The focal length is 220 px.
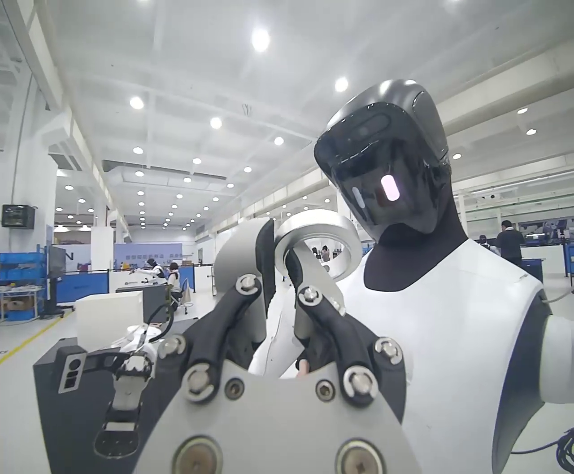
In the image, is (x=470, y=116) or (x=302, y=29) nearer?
(x=302, y=29)

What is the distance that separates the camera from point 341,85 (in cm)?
407.5

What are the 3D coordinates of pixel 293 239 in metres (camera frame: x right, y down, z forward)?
(0.008, 0.000, 0.119)

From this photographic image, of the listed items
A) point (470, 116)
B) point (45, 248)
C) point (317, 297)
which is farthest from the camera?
point (45, 248)

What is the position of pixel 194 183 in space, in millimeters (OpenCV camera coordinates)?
(-2933, -1936, 7347)

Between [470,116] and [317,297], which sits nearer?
[317,297]

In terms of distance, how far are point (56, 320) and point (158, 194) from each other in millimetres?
4526

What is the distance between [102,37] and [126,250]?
17.725 ft

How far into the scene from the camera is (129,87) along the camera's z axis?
386.7 cm

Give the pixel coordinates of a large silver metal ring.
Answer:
[313,233]

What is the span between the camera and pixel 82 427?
24.92 inches

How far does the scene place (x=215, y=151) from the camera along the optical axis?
19.548ft

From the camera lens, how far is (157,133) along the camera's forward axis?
5089 mm

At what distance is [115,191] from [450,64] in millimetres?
9367

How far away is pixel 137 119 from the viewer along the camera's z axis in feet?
15.123

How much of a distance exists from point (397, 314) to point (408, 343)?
0.036m

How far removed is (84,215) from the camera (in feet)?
22.579

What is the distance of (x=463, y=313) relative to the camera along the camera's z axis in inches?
8.80
